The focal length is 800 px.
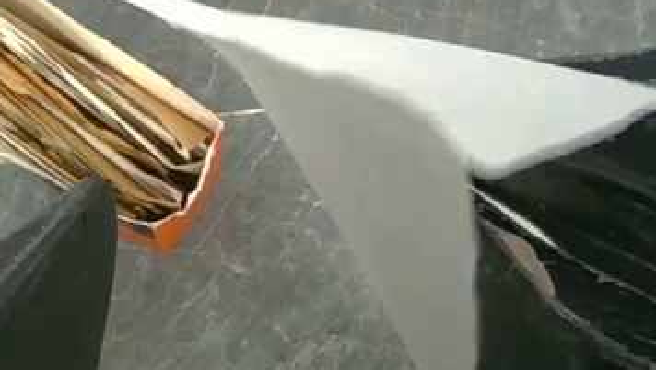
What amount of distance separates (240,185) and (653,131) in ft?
1.174

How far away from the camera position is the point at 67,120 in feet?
1.080

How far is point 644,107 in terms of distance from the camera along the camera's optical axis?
0.109 meters

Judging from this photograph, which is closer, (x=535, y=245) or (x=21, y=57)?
(x=535, y=245)

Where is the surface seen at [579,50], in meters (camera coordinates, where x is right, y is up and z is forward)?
(0.155, 0.084, 0.498)

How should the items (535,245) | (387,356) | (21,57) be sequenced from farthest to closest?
(387,356)
(21,57)
(535,245)

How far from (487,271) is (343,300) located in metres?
0.348

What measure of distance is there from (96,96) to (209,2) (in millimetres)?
169

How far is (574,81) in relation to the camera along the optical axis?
11.6cm

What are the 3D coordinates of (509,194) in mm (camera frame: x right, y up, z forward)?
(30, -1, 137)

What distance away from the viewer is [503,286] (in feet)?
0.326

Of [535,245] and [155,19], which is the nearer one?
[535,245]

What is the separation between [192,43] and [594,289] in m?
0.395

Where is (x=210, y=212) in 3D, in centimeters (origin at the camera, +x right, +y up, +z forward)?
(-6.6, -1.5, 44.8)

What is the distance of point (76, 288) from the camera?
0.117 metres

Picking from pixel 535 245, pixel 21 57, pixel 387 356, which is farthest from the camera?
pixel 387 356

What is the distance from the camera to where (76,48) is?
32.3 cm

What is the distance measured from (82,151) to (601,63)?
251mm

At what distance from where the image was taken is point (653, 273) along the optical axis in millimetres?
120

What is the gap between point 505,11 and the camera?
49.4cm

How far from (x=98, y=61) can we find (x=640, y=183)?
0.262 meters

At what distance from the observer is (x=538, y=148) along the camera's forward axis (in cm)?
11.3
